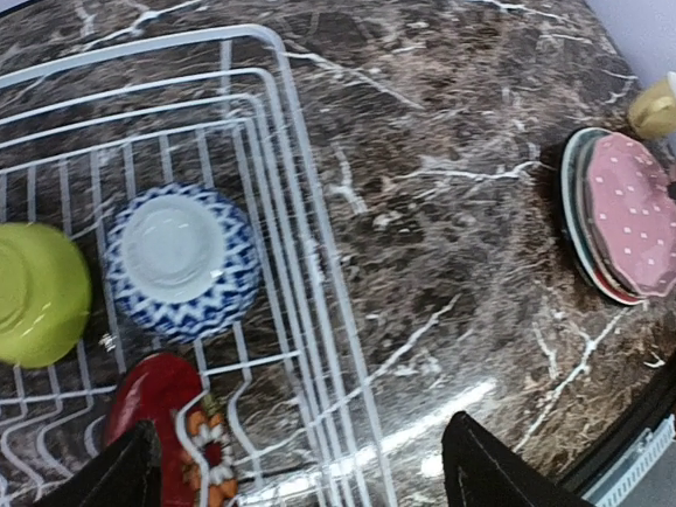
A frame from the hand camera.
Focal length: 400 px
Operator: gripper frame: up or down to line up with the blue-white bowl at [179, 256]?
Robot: It's down in the gripper's frame.
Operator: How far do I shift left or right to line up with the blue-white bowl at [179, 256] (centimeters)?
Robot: Close to 7.2 cm left.
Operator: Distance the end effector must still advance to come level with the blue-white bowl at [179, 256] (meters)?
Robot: 0.143 m in the pointing direction.
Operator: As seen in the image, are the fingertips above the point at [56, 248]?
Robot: No.
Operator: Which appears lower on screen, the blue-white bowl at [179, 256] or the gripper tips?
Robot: The gripper tips are lower in the 2D image.
